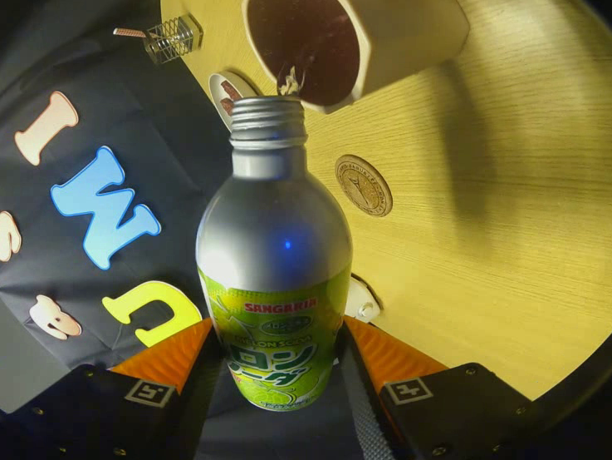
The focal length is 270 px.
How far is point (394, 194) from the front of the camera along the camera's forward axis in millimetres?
291

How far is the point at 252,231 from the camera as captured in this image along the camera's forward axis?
0.08 metres

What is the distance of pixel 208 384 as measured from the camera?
101 mm

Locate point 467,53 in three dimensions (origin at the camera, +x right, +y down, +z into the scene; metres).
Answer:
(0.103, -0.118, 0.108)

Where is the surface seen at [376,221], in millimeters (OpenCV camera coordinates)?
(99, -12, 371)

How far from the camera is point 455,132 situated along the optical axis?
168 millimetres

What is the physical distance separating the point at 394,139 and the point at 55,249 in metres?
0.93

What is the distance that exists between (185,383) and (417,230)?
286 millimetres

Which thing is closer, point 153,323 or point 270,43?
point 270,43

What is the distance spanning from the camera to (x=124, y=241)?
25.35 inches

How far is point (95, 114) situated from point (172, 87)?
0.836ft

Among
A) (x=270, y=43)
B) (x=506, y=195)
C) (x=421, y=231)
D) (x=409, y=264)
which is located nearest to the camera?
(x=270, y=43)

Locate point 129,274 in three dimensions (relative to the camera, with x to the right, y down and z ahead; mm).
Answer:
(-508, 156, 663)

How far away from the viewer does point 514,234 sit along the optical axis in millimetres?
176

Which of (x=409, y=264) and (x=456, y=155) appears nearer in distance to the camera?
(x=456, y=155)

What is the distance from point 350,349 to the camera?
111 millimetres

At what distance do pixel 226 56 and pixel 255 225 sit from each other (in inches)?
16.85

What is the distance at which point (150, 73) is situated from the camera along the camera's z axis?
0.57m

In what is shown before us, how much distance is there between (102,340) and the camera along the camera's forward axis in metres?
0.66

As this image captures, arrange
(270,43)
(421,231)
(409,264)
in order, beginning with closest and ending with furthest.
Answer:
(270,43) → (421,231) → (409,264)

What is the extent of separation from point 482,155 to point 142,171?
74.6 centimetres

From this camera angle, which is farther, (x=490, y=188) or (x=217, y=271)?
(x=490, y=188)

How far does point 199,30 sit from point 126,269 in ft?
2.36
